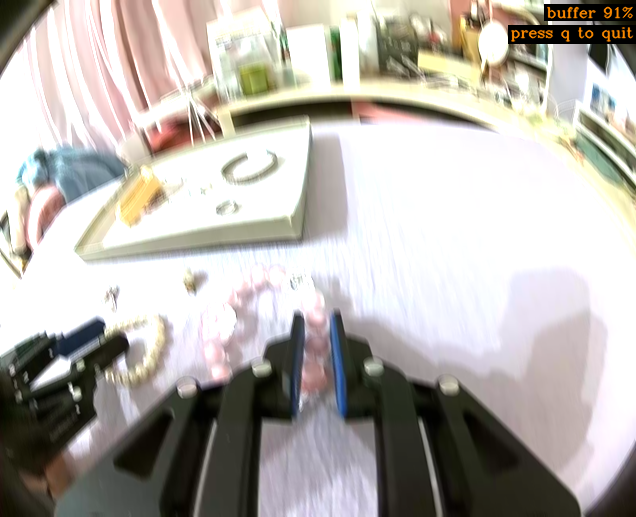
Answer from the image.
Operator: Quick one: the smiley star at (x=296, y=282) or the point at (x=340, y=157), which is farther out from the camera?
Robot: the point at (x=340, y=157)
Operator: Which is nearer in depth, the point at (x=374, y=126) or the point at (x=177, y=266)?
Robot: the point at (x=177, y=266)
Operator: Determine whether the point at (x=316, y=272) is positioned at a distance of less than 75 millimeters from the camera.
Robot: nope
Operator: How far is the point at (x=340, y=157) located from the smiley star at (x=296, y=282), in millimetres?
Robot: ~162 millimeters
